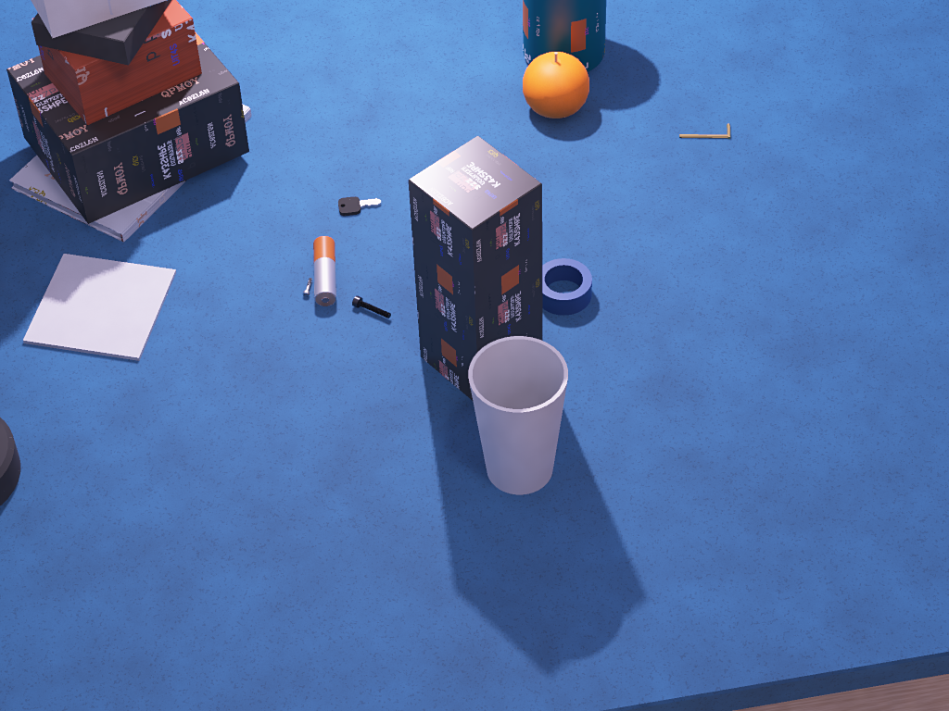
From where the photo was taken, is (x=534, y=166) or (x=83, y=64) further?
(x=534, y=166)

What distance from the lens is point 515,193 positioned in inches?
61.53

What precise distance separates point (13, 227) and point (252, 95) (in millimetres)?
255

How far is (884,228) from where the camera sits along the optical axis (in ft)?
5.945

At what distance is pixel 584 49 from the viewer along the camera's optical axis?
6.295ft

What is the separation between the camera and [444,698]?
152.0 centimetres

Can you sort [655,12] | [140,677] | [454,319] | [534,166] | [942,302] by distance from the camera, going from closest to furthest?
[140,677], [454,319], [942,302], [534,166], [655,12]

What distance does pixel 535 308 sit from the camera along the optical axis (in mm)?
1667

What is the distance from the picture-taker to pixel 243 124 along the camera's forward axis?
6.074ft

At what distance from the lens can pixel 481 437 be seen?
160.4cm

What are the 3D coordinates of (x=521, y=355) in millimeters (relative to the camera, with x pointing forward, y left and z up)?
(1600, -35, 0)

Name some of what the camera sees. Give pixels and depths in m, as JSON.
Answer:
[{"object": "cup", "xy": [518, 432], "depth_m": 1.565}]

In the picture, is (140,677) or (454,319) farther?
(454,319)

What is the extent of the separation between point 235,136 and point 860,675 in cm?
72.2

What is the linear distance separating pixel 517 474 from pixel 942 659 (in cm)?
34.2

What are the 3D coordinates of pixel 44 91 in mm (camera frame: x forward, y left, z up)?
(1814, 368, 226)

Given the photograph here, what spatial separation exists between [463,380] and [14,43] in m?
0.612

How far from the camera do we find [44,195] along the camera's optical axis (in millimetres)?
1850
